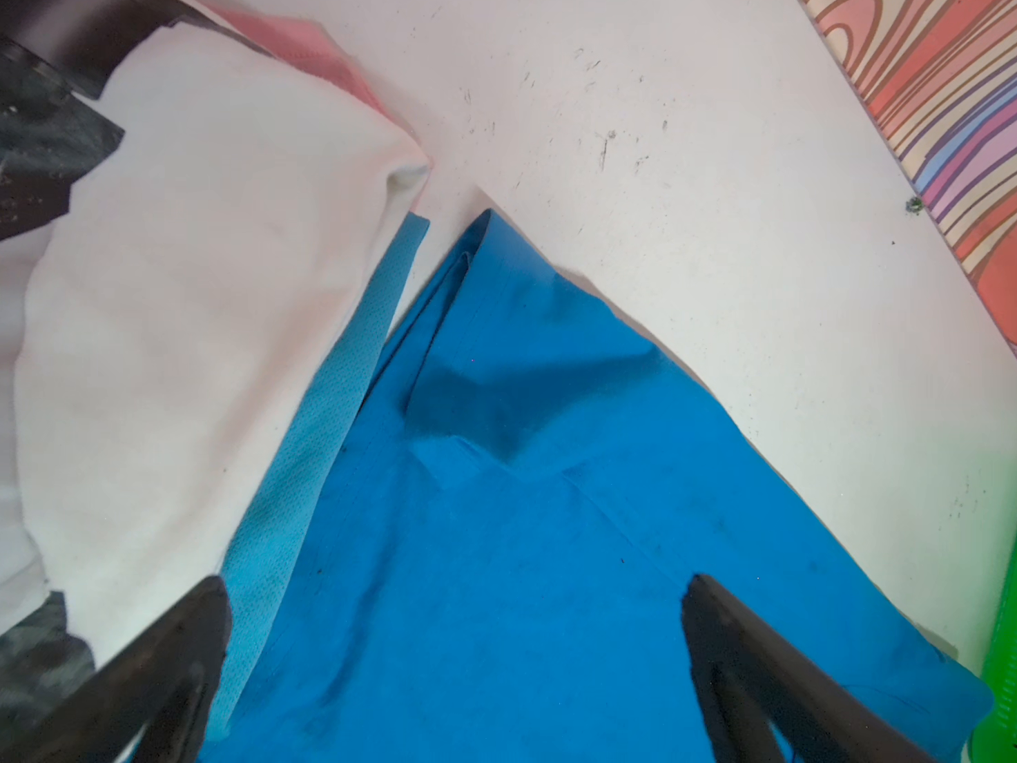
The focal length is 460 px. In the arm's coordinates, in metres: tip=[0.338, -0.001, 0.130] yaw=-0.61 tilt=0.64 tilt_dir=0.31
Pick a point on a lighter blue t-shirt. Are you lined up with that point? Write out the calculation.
Lighter blue t-shirt: pixel (305, 451)
Spot straight below the gripper: (337, 476)
Gap right in the picture: about -0.017 m
Gap up in the picture: about 0.016 m
Picture right, in the arm's axes = (cos(yaw), sin(yaw)) = (cos(-0.61), sin(-0.61)) = (0.820, -0.573)
Picture up, in the arm's axes = (-sin(yaw), cos(yaw)) = (0.573, 0.820)
Move = gap right * picture right + gap up * picture up = -0.017 * (0.820, -0.573) + 0.016 * (0.573, 0.820) = (-0.005, 0.023) m
Target = tip + move = (0.338, -0.001) + (-0.005, 0.023) = (0.333, 0.022) m
Length of the move = sqrt((-0.005)^2 + 0.023^2) = 0.024 m
Lined up (within 0.02 m)? 0.024 >= 0.02, so no
